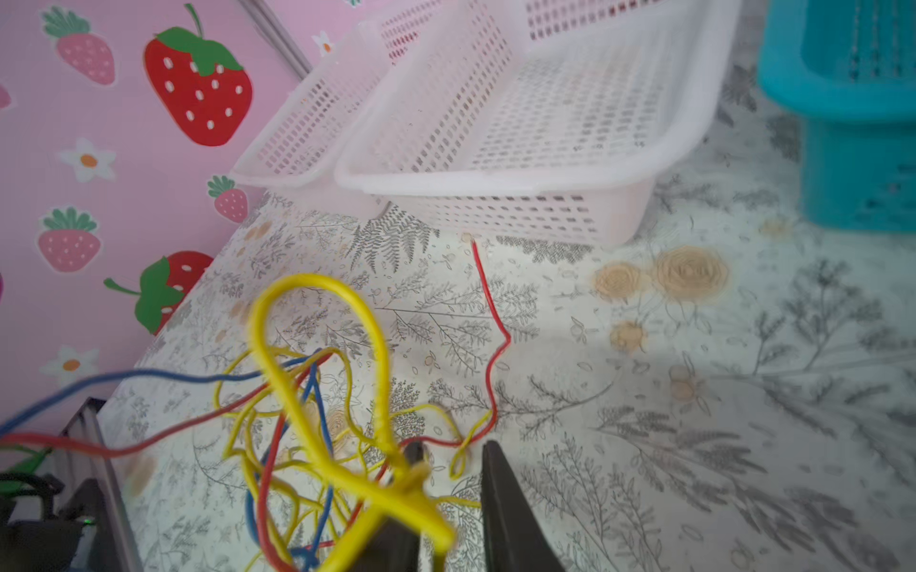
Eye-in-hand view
Gripper needs to go left or right to reach the white basket at (542,104)? Reply in plain English.
Answer:
My answer: right.
